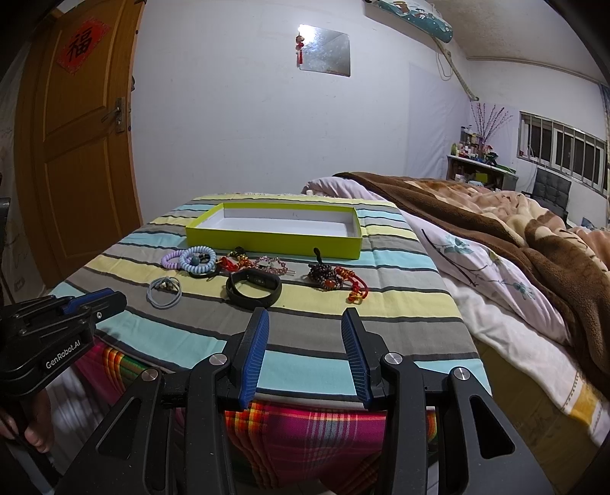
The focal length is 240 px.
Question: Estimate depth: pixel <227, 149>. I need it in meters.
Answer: About 1.31m

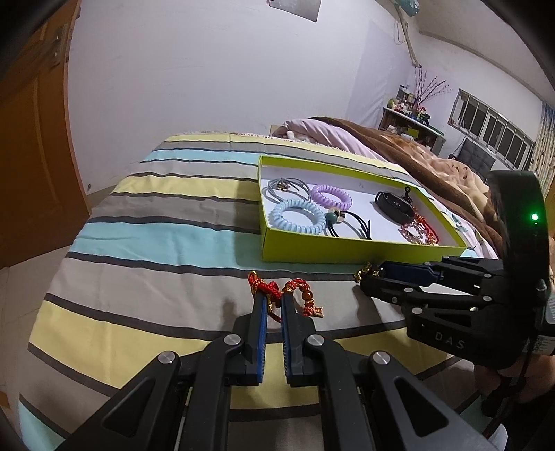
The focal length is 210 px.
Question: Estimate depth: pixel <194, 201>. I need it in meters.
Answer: About 0.22m

